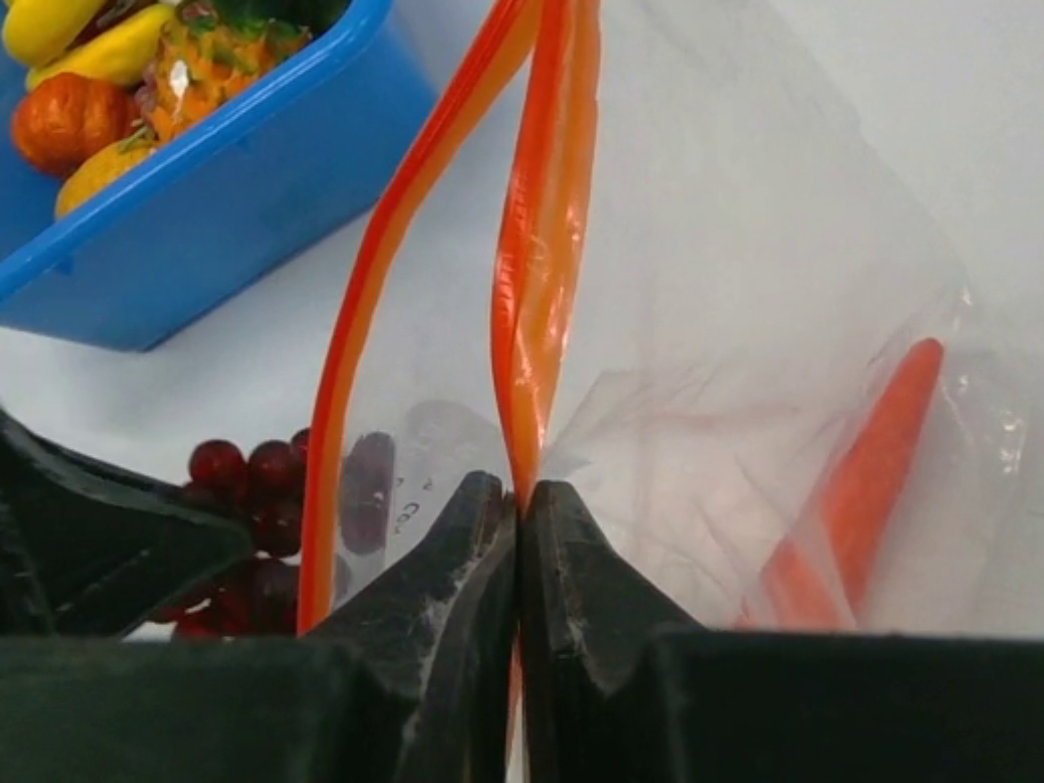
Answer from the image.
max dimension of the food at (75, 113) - 0.073 meters
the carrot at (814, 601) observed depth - 0.338 meters
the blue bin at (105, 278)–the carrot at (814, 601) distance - 0.373 meters
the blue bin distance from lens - 0.442 meters
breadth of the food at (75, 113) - 0.052 meters
